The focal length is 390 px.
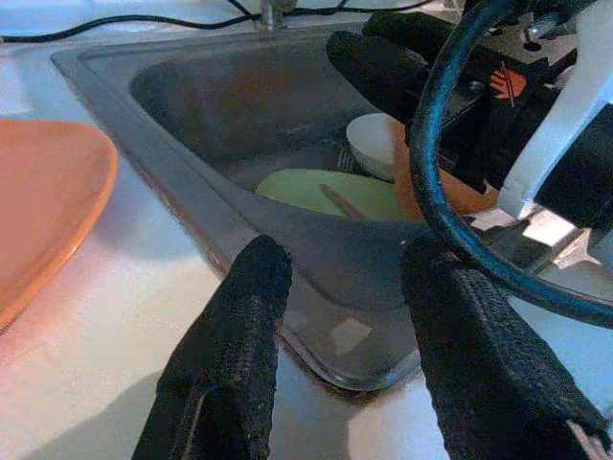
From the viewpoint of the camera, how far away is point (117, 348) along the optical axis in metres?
0.12

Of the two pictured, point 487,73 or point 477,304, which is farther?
point 487,73

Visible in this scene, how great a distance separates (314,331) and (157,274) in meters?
0.07

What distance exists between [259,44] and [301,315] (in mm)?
424

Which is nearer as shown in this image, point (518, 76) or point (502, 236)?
point (518, 76)

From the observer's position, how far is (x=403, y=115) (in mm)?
153

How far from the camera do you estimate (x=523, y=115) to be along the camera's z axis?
0.12 meters

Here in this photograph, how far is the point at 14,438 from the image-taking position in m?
0.10

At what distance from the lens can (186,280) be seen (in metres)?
0.15

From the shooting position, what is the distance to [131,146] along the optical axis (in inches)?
9.16

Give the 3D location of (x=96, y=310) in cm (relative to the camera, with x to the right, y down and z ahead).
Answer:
(-7.6, 2.8, 13.6)

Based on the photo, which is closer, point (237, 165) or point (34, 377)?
point (34, 377)

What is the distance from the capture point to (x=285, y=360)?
0.12 meters

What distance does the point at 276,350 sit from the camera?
0.08 metres

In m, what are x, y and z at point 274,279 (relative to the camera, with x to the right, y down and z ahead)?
(-0.008, 0.010, 0.085)

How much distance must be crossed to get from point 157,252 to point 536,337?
0.14 meters

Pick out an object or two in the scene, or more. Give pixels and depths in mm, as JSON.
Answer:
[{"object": "pale green plate", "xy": [295, 186], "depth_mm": 509}]
